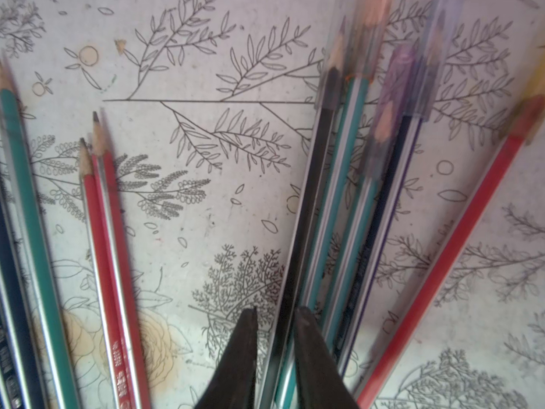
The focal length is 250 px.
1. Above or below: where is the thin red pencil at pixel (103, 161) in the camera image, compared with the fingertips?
In the camera image, the thin red pencil at pixel (103, 161) is above the fingertips.
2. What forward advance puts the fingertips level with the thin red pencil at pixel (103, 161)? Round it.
0.03 metres ahead.
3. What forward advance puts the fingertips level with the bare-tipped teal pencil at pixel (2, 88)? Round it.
0.05 metres ahead.
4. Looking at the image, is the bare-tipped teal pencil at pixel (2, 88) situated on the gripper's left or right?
The bare-tipped teal pencil at pixel (2, 88)? left.
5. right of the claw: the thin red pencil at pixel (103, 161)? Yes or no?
No.
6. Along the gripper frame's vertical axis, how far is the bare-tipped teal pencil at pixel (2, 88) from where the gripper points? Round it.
The gripper should go 0.07 metres up.
